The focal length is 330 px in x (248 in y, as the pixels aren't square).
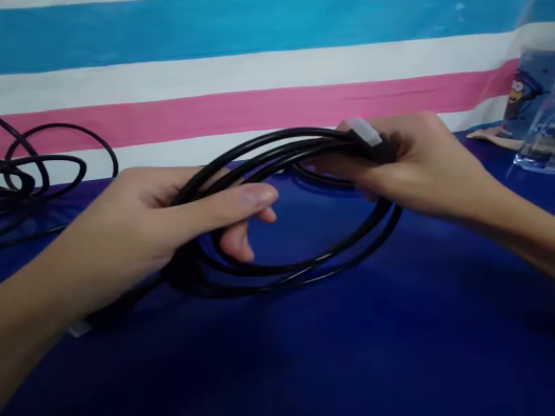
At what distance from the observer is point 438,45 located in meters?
0.384

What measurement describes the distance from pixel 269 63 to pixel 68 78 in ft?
0.769

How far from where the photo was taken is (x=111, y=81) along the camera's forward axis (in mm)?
388

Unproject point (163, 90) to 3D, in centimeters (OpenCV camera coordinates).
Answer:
(-13.3, -18.4, 38.8)

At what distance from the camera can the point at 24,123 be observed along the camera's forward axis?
407 mm

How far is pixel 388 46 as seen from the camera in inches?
15.07

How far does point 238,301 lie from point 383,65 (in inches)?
15.18

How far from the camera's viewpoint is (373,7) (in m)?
0.354

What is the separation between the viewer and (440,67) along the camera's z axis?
39.6 cm

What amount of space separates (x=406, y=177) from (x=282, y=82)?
0.965 ft

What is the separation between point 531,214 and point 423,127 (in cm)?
8.1

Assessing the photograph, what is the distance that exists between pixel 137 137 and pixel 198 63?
0.143 meters

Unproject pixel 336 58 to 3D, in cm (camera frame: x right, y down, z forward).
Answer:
(7.2, -23.9, 38.2)

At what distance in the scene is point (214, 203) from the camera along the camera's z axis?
139 mm

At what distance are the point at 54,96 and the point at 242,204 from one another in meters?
0.392

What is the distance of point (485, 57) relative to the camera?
40.1 cm

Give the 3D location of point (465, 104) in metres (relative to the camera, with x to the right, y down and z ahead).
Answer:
(0.281, -0.205, 0.467)

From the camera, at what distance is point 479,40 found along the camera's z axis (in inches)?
15.25
